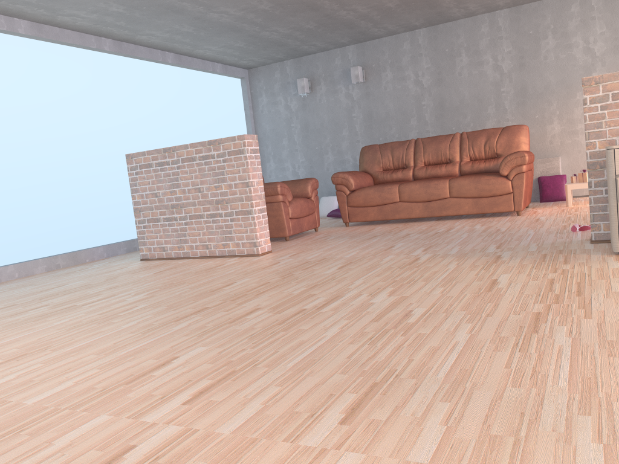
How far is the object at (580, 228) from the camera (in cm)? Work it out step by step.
Edges: (570, 229), (590, 226)
Actual span ≈ 15.2 cm
Apparent span = sqrt((590 - 570)^2 + (229 - 226)^2) = 20 px
Focal length ≈ 540 px
Distance from the camera = focal length * actual span / apparent span = 540 * 15.2 / 20 = 410.4 cm
